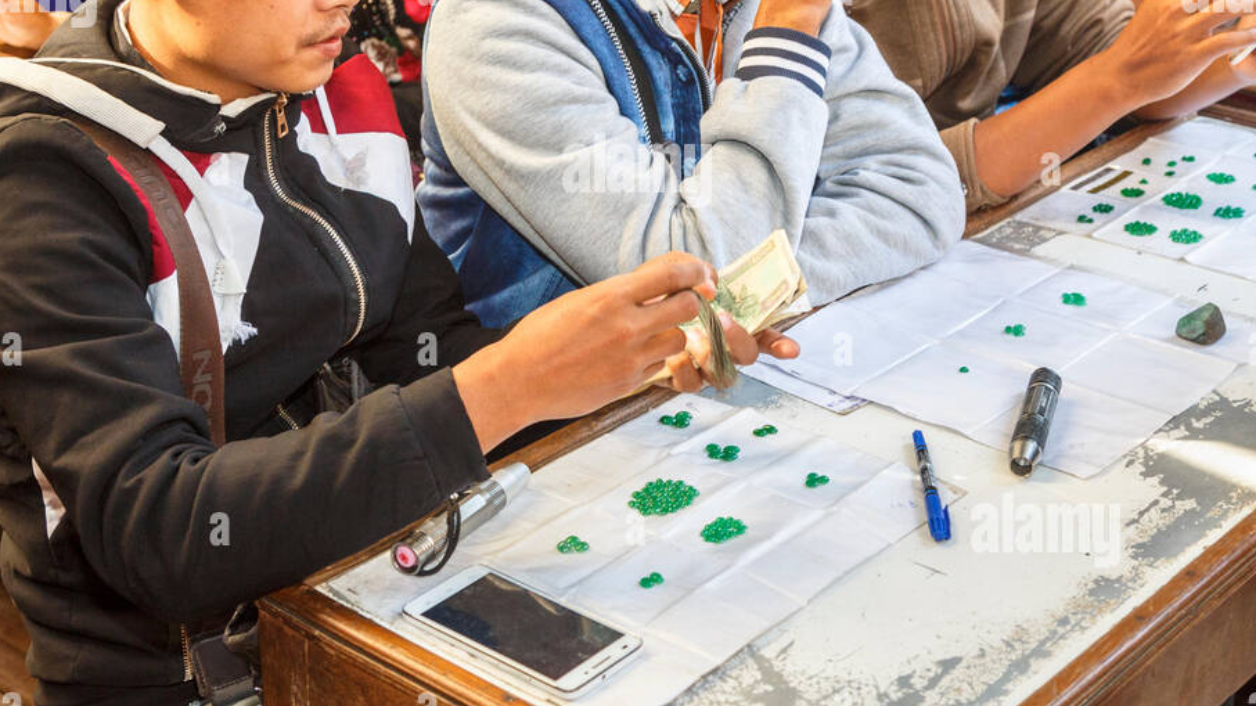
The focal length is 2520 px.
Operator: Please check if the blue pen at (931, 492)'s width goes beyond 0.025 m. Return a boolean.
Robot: false
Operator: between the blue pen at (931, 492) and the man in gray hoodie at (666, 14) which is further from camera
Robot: The man in gray hoodie is further away.
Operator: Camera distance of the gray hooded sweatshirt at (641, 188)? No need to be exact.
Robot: Roughly 2.1 m from the viewpoint.
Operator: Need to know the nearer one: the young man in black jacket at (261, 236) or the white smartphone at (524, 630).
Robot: Closer: the white smartphone
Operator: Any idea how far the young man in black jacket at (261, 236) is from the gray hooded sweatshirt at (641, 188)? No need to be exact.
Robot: About 0.3 m.
